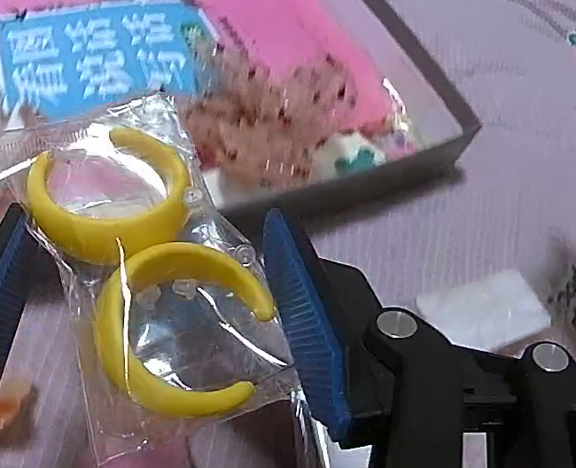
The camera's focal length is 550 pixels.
| true distance pixel (143, 308) to pixel (501, 153) | 280 mm |
| true distance pixel (163, 83) to pixel (557, 128) | 283 mm |
| true distance pixel (523, 264) to pixel (281, 216) | 216 mm |
| sensor-to-pixel (523, 264) distance | 286 mm |
| pixel (501, 153) depth estimate | 326 mm |
| distance from camera to pixel (281, 216) | 118 mm |
| pixel (143, 308) depth value | 105 mm |
